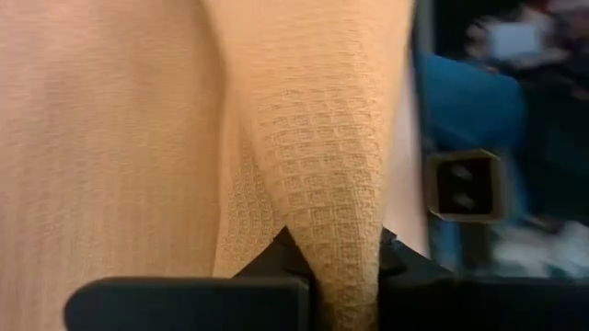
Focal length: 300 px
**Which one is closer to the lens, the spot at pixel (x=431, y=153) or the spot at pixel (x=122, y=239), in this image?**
spot at pixel (x=122, y=239)

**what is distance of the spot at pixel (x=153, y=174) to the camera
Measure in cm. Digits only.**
9.4

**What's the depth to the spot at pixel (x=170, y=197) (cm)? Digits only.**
9.6

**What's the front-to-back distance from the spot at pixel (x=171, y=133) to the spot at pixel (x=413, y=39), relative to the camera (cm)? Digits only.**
13.5

